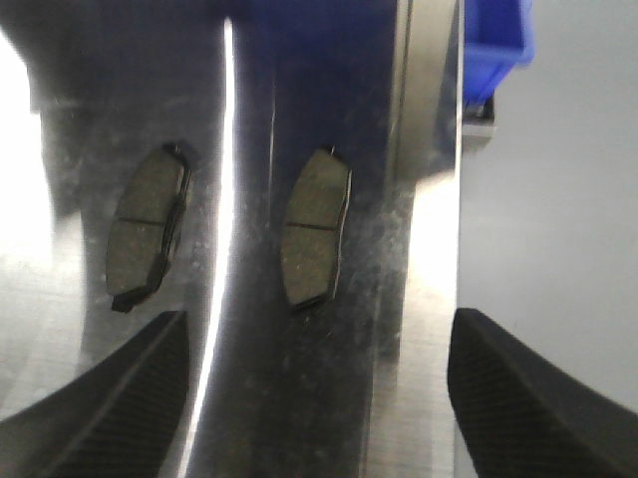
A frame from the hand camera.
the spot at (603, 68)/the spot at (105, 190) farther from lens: spot at (603, 68)
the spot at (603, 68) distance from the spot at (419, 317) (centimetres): 112
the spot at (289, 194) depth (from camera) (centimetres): 32
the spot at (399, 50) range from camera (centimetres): 35
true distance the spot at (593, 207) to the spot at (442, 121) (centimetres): 84
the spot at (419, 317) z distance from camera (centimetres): 28
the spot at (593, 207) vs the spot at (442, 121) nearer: spot at (442, 121)
